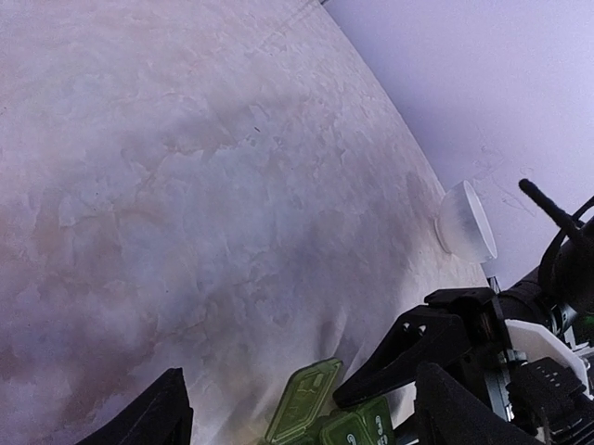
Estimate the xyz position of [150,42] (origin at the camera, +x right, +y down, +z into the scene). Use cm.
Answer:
(-9.5, -11.7, 17.5)

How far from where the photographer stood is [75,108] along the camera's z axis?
4.89 inches

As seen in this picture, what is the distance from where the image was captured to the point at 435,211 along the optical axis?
0.468 metres

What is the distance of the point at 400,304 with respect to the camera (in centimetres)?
27.6

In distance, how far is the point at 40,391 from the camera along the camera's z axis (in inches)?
3.00

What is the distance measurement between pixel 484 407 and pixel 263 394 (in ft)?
0.357

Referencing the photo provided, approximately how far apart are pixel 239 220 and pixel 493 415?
0.150m

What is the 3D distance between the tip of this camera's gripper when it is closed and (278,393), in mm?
66

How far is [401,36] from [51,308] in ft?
2.209

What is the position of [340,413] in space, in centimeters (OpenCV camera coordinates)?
(2.1, 9.3, 14.1)

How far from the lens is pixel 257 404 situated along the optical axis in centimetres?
13.8

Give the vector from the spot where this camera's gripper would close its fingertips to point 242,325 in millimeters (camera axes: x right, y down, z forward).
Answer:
(-28, -1, 58)

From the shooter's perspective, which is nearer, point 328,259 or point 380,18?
point 328,259

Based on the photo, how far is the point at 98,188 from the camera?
0.404ft

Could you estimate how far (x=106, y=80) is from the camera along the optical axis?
142 millimetres

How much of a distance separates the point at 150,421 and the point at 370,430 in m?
0.123

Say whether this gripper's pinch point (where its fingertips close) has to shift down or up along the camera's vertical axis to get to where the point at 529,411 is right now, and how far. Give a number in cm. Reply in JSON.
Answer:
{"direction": "down", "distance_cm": 2.9}

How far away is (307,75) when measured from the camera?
1.062 feet

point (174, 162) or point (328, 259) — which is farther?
point (328, 259)

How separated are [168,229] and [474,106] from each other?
2.023 ft

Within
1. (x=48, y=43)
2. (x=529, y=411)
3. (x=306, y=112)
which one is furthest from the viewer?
(x=306, y=112)

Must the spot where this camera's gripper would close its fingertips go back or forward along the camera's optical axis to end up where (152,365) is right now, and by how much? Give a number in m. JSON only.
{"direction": "forward", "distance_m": 0.018}

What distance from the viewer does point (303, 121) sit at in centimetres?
27.5

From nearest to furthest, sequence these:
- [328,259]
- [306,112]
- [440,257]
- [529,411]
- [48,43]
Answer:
1. [529,411]
2. [48,43]
3. [328,259]
4. [306,112]
5. [440,257]

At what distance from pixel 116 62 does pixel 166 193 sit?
8.6 centimetres

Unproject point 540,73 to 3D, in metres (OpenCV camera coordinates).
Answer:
(0.458, -0.282, 0.455)

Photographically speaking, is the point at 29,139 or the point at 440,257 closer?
the point at 29,139
